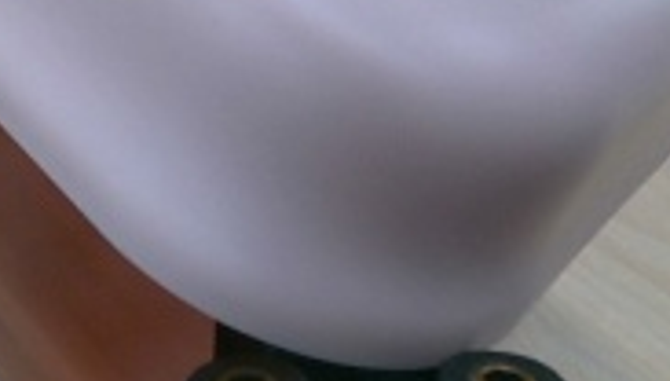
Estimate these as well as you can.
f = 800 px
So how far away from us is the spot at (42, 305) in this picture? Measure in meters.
0.271 meters
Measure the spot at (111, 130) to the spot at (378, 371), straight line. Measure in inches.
1.5 inches
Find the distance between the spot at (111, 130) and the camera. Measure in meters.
0.081 meters
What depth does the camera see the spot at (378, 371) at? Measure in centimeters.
8.2 centimeters
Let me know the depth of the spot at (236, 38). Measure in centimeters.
7.1 centimeters
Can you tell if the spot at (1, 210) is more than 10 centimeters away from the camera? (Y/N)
Y
